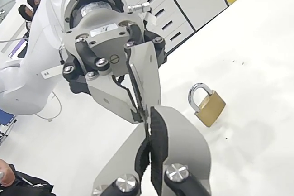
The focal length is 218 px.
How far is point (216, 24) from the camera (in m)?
0.51
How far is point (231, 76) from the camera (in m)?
0.35
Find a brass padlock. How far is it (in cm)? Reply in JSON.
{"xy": [207, 106], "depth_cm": 31.0}
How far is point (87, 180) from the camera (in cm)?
205.6
